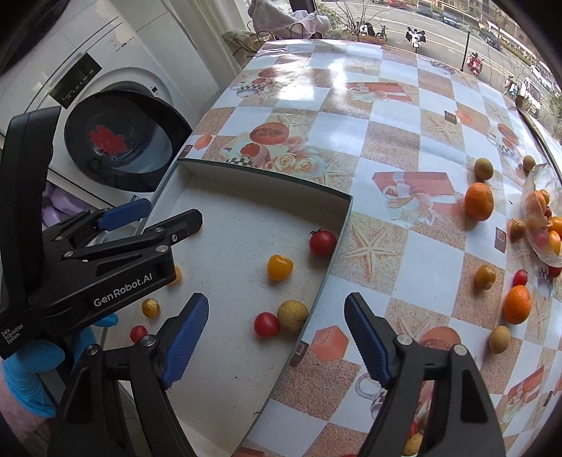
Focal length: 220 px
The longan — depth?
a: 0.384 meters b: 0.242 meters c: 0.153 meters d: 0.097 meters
c
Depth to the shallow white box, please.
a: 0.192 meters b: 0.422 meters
a
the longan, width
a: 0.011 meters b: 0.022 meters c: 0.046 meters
b
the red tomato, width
0.021 meters
